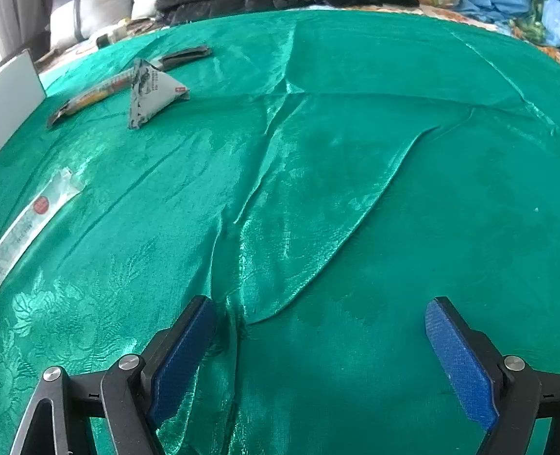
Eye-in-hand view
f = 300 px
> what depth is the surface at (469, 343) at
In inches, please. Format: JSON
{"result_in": 2.8}
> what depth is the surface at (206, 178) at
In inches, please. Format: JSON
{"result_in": 6.6}
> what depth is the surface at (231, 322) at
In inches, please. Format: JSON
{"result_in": 4.6}
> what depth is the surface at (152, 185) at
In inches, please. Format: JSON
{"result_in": 6.8}
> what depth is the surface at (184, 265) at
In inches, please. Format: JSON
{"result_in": 5.3}
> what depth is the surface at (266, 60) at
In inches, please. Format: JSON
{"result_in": 10.5}
